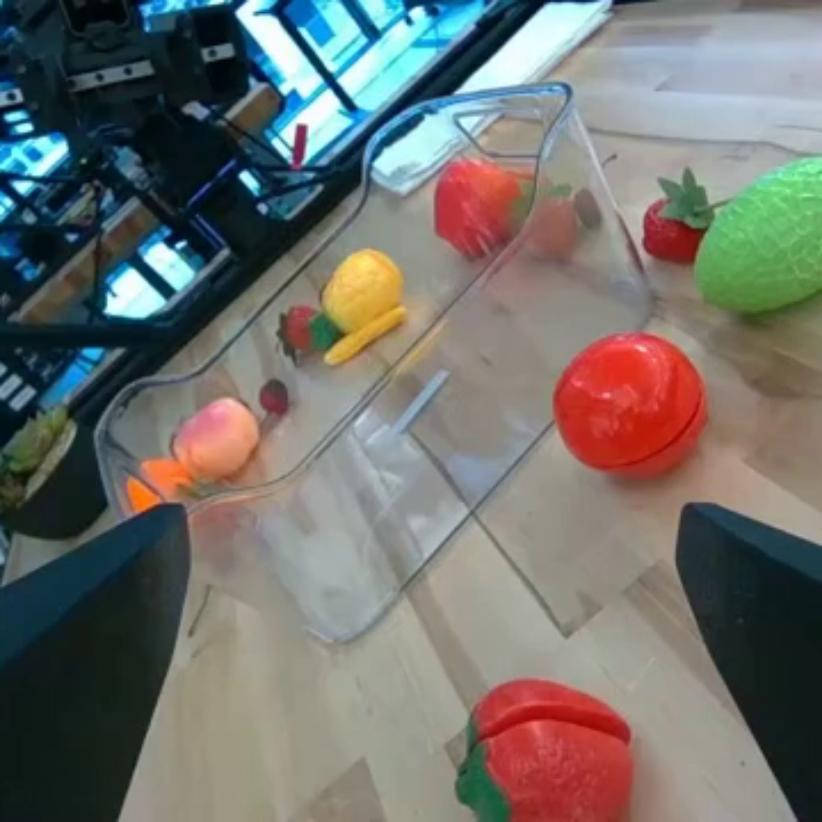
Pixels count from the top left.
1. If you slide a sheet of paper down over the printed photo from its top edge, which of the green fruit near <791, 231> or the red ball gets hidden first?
The green fruit
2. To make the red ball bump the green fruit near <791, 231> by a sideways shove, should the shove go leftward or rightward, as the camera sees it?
Rightward
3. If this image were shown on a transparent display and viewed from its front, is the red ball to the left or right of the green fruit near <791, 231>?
Left
